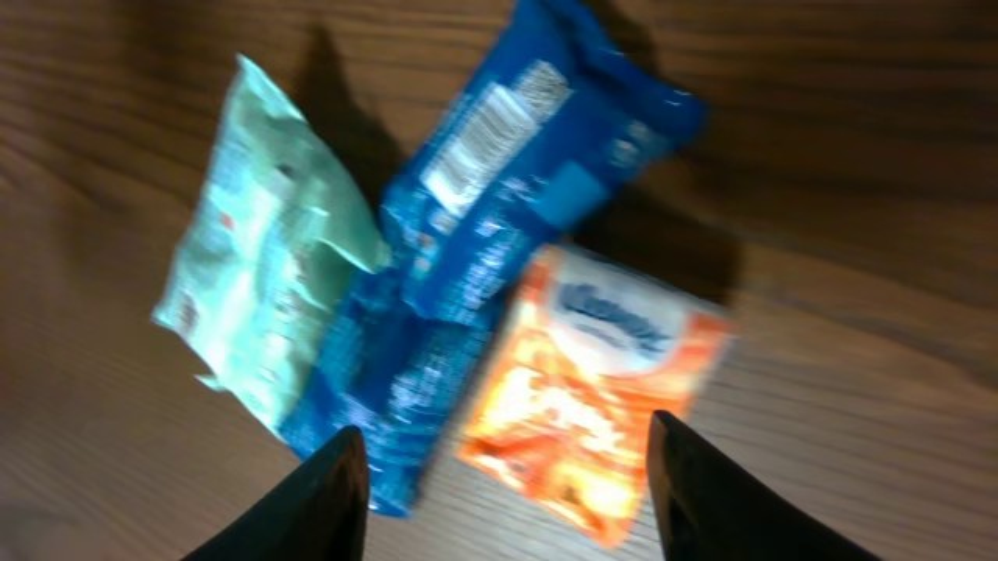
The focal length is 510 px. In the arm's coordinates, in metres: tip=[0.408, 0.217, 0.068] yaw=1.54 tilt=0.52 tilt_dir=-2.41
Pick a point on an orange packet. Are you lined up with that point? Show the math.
Orange packet: pixel (612, 345)
Spot straight below the gripper: (554, 400)
Gap right in the image ≈ 0.015 m
Gap up in the image ≈ 0.016 m
Image right, in the arm's axes = (cos(yaw), sin(yaw)) = (cos(1.54), sin(1.54)) = (0.031, 1.000)
Image up, in the arm's axes = (-sin(yaw), cos(yaw)) = (-1.000, 0.031)
Move = gap right × image right + gap up × image up = 0.015 × (0.031, 1.000) + 0.016 × (-1.000, 0.031) = (-0.016, 0.015) m
New position = tip + move = (0.408, 0.217) + (-0.016, 0.015) = (0.392, 0.232) m
Length of the move = √((-0.016)² + 0.015²) = 0.022 m
Lined up (within 0.02 m)? 0.022 ≥ 0.02, so no
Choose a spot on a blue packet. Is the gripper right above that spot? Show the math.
Blue packet: pixel (563, 119)
Spot straight below the gripper: (554, 400)
Gap right in the image ≈ 0.003 m
Gap up in the image ≈ 0.074 m
Image right, in the arm's axes = (cos(yaw), sin(yaw)) = (cos(1.54), sin(1.54)) = (0.031, 1.000)
Image up, in the arm's axes = (-sin(yaw), cos(yaw)) = (-1.000, 0.031)
Move = gap right × image right + gap up × image up = 0.003 × (0.031, 1.000) + 0.074 × (-1.000, 0.031) = (-0.074, 0.005) m
New position = tip + move = (0.408, 0.217) + (-0.074, 0.005) = (0.334, 0.222) m
Length of the move = √((-0.074)² + 0.005²) = 0.074 m
Lined up (within 0.02 m)? 0.074 ≥ 0.02, so no
